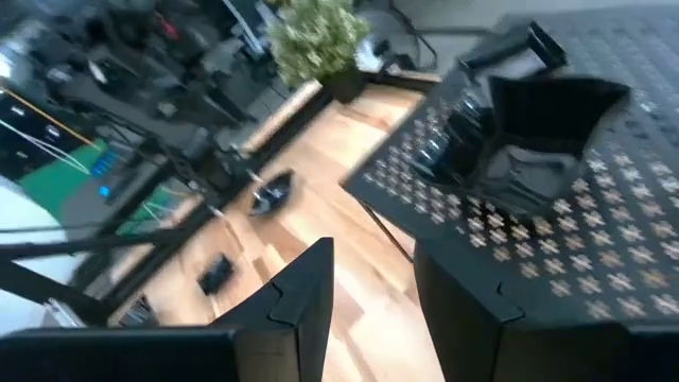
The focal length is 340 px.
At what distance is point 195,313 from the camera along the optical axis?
552 mm

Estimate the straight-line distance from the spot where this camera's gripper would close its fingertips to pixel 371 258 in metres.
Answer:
0.329

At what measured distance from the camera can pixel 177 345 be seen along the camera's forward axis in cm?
3.5

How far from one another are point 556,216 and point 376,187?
0.127 m

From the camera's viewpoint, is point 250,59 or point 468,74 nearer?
point 468,74

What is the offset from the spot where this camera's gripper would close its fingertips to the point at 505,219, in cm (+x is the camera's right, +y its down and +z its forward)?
(7.9, -0.3, 8.5)

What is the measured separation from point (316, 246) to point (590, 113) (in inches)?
6.57

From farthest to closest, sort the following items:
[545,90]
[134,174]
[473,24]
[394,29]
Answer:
[473,24], [394,29], [134,174], [545,90]

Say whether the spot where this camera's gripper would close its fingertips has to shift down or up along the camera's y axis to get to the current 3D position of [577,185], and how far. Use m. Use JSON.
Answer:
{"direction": "up", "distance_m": 0.022}

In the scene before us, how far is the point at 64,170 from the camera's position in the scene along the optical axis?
9.397 ft

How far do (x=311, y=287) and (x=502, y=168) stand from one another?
0.177 metres

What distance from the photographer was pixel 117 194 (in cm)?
97.4

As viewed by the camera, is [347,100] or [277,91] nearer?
[347,100]

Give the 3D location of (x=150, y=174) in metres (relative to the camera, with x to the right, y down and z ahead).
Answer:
(-0.567, -0.047, 0.986)

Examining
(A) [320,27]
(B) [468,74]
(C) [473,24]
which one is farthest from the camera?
(C) [473,24]

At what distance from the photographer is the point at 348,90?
0.699 meters

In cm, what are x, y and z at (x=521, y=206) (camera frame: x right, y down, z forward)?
(8.8, 0.8, 17.3)

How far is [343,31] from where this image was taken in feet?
1.938

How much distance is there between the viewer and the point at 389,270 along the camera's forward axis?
40.5 centimetres

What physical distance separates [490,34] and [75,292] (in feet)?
2.656

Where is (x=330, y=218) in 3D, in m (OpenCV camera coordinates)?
(-0.025, 0.041, 0.522)

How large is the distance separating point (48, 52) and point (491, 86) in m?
0.648

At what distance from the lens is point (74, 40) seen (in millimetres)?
475

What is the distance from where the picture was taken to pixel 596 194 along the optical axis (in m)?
0.176

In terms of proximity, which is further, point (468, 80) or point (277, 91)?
point (277, 91)

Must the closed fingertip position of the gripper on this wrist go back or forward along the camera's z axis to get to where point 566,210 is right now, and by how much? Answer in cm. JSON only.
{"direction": "forward", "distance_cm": 7.1}

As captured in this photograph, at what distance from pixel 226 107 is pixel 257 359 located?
1.774ft
